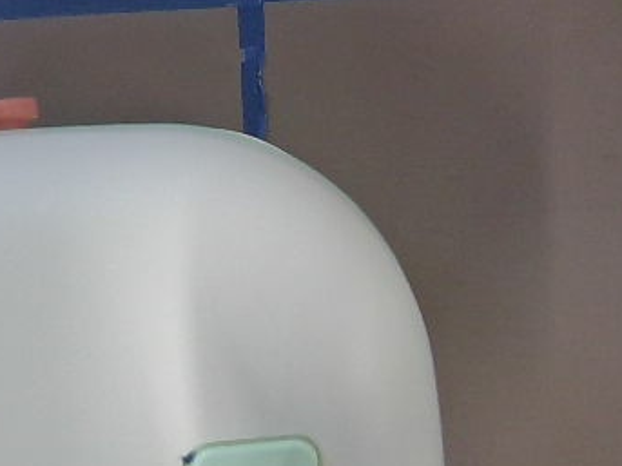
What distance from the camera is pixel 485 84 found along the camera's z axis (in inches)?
13.00

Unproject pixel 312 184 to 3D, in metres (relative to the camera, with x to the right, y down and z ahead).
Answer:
(0.000, -0.012, 0.215)

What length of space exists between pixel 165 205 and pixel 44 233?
0.099ft

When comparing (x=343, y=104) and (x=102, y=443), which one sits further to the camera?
(x=343, y=104)

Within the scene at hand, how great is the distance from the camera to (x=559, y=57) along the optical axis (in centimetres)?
33.0

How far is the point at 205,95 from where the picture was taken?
326 millimetres

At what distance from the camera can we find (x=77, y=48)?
1.052 ft

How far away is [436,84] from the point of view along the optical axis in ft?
1.08

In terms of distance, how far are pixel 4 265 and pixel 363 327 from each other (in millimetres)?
88

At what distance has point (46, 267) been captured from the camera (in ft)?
0.65

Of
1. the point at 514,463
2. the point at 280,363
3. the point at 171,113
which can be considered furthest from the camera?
the point at 514,463

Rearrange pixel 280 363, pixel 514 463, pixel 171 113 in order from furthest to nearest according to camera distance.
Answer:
pixel 514 463 → pixel 171 113 → pixel 280 363

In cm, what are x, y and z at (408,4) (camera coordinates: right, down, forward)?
(3.7, -8.7, 32.4)

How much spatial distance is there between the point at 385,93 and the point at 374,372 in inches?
6.21

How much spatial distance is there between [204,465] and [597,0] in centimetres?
24.3

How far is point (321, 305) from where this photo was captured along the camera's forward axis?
19.8 cm

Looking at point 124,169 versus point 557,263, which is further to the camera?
point 557,263

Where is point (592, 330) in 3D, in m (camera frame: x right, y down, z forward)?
(0.113, 0.040, 0.347)

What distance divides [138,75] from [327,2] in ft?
0.25

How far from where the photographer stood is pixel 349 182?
33.3 cm

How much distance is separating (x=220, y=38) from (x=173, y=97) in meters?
0.03

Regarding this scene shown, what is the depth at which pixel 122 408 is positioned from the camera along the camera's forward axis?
197 millimetres

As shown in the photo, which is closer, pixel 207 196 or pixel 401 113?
pixel 207 196
